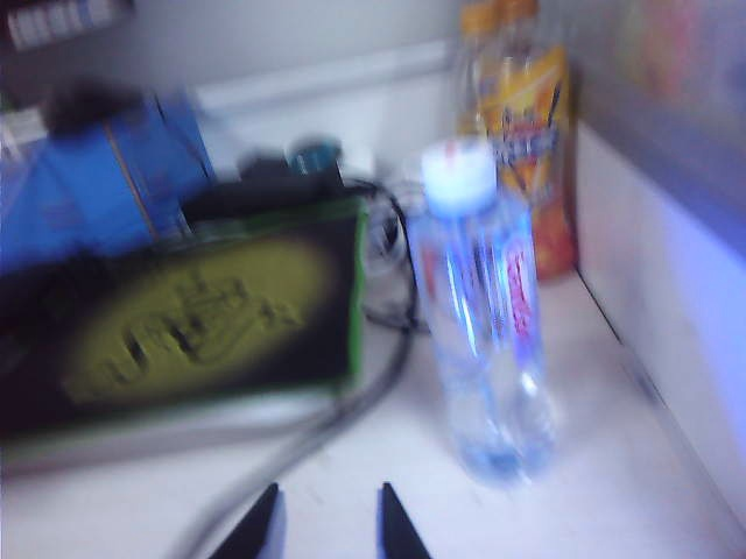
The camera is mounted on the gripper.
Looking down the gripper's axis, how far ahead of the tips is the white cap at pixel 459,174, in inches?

5.8 inches

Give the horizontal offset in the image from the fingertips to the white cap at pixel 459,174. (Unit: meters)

Right 0.039 meters

